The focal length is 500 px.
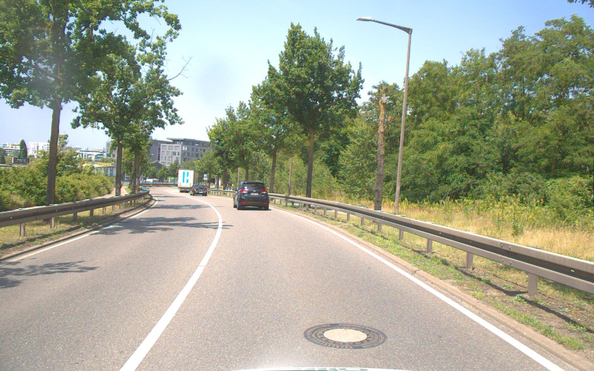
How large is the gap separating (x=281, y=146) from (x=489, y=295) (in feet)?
113

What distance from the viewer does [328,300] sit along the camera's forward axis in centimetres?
665

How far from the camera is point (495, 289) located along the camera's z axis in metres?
7.22

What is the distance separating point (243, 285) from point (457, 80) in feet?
116

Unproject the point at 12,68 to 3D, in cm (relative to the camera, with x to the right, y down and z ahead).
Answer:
(-897, -336, 1548)

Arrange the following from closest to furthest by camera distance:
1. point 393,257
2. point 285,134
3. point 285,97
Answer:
1. point 393,257
2. point 285,97
3. point 285,134

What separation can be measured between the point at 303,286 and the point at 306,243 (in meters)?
5.26

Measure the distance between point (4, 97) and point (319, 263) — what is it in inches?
424

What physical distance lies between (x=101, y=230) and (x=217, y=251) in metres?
5.95

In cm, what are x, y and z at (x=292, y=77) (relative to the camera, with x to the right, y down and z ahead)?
(-51, -526, 2611)

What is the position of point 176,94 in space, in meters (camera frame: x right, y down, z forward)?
(-7.68, -5.13, 30.48)

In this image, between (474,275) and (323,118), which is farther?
(323,118)

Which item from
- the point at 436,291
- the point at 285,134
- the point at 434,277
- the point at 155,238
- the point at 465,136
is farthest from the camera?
the point at 285,134

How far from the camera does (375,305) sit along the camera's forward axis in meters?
6.41

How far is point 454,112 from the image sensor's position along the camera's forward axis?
40.6 metres

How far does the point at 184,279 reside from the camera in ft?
26.5

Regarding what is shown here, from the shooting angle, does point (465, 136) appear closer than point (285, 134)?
Yes

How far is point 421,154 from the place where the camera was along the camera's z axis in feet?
116

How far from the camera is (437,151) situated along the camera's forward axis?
111ft

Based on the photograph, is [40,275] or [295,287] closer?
[295,287]

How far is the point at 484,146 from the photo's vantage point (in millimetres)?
32261

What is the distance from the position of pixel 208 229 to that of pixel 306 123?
45.1ft

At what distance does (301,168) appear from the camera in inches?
2320
